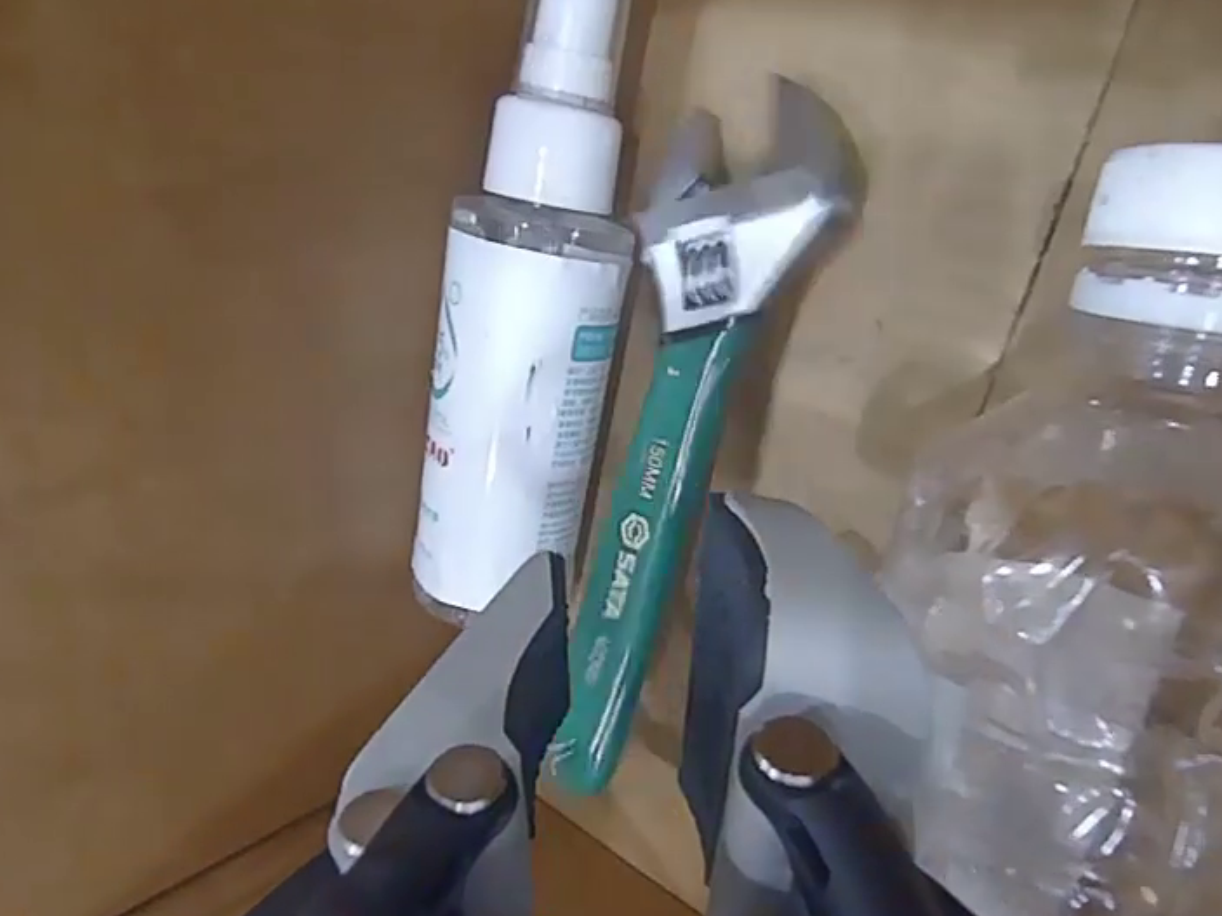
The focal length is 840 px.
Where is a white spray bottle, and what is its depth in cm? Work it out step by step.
Pixel: (532, 254)
Edge pixels: (445, 267), (624, 293)
Size in pixels = sqrt((624 - 445)^2 + (293 - 267)^2) = 181 px
True size ≈ 3.7 cm
Distance from the camera = focal length * true size / size in pixels = 840 * 3.7 / 181 = 17.2 cm
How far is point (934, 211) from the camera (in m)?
0.15
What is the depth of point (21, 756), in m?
0.16
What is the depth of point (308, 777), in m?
0.22
